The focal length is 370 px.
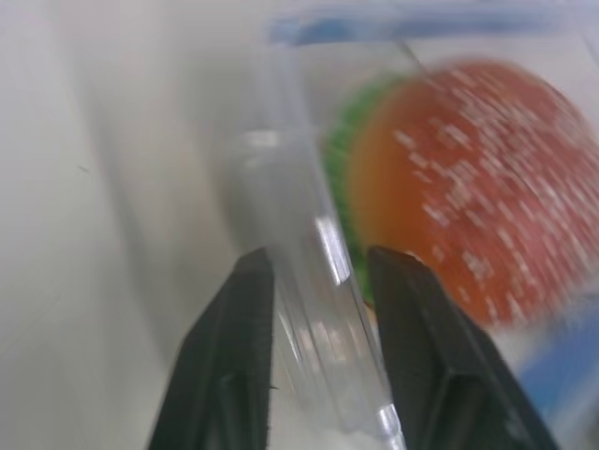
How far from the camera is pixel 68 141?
10.3 cm

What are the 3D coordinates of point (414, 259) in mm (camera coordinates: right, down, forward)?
(26, 7, 84)

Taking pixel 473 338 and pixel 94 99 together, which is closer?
pixel 473 338

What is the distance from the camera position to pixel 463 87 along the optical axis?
0.332 ft

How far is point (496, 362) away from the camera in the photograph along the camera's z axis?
6.4cm

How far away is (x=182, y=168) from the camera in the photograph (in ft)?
0.38

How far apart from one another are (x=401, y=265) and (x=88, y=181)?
3.44 inches

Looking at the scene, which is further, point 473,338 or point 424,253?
point 424,253

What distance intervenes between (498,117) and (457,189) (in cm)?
2.6

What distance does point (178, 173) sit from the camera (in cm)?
11.5

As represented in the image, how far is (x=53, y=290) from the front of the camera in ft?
0.31

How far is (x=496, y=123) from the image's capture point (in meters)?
0.10

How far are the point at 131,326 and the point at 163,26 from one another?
9.5 centimetres

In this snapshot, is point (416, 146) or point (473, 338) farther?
point (416, 146)

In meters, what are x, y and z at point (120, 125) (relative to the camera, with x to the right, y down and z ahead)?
(-0.054, -0.030, 0.110)

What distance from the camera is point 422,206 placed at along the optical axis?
0.299 feet

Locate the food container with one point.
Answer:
(309, 280)
